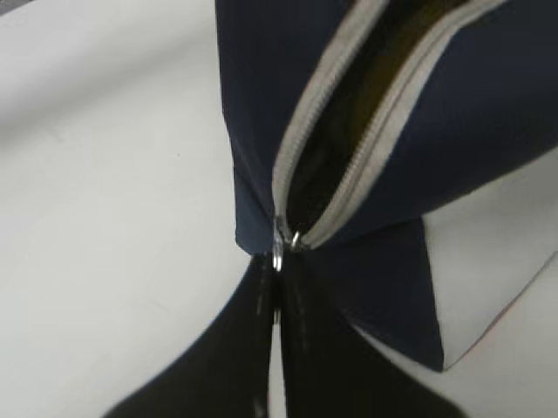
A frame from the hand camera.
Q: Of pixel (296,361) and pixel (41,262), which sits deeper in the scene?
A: Pixel (41,262)
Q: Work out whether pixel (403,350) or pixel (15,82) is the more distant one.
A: Pixel (15,82)
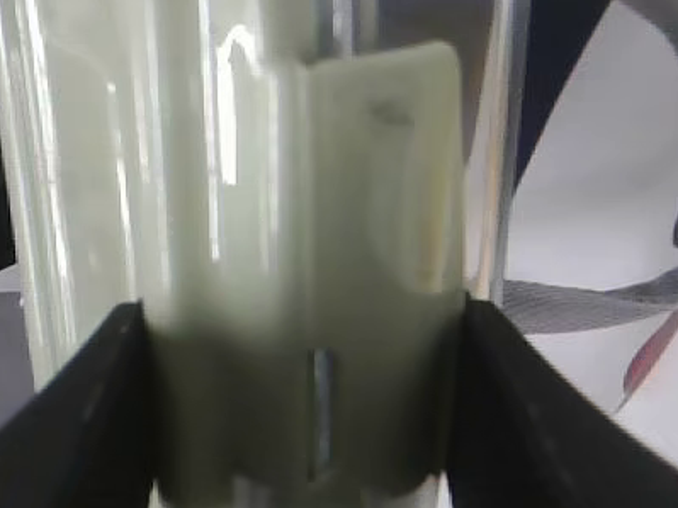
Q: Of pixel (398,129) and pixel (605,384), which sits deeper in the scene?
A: Pixel (605,384)
